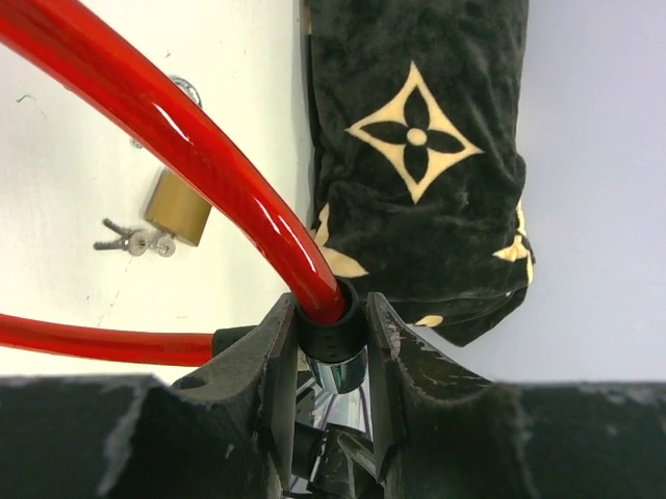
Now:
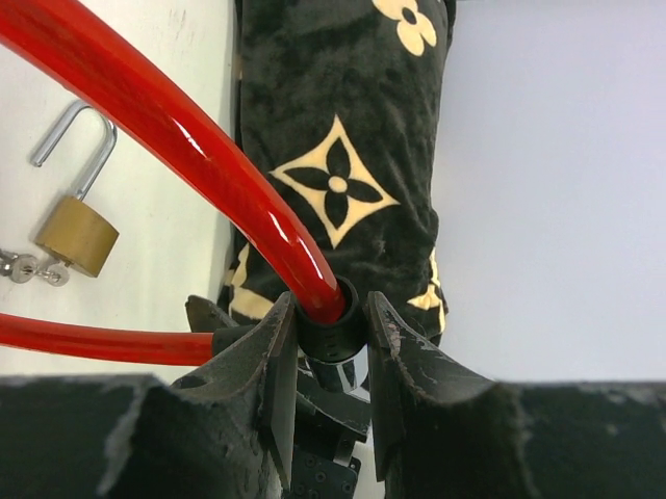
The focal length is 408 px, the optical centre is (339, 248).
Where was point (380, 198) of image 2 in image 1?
[462, 147]
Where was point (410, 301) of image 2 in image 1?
[496, 254]
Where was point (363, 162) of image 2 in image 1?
[443, 111]
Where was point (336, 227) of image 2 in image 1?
[417, 181]
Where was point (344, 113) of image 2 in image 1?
[421, 59]
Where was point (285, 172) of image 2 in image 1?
[362, 128]
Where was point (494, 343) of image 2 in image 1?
[587, 294]
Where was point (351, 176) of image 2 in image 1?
[430, 126]
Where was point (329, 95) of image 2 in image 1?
[404, 40]
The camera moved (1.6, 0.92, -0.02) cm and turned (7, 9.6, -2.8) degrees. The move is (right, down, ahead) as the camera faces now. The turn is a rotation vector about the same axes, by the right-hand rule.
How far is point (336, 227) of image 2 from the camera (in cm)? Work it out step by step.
In image 1: (417, 181)
Lens distortion: small
With the camera's turn undone = (417, 181) rotated by (-7, -9.6, 2.8) degrees = (349, 234)
Parallax in x = 349 - 336 = 13 px
Pixels from centre = 349 - 339 = 10 px
Depth = (focal length * move right - pixels from centre * move ahead) / parallax = (408 * 1.6 - 10 * (-0.02)) / 13 = (652.8 - (-0.2)) / 13 = 653 / 13 = 50.2 cm
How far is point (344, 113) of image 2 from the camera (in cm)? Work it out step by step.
In image 1: (421, 59)
Lens distortion: small
With the camera's turn undone = (421, 59) rotated by (-7, -9.6, 2.8) degrees = (357, 122)
Parallax in x = 357 - 344 = 13 px
Pixels from centre = 357 - 339 = 18 px
Depth = (focal length * move right - pixels from centre * move ahead) / parallax = (408 * 1.6 - 18 * (-0.02)) / 13 = (652.8 - (-0.36)) / 13 = 653.16 / 13 = 50.2 cm
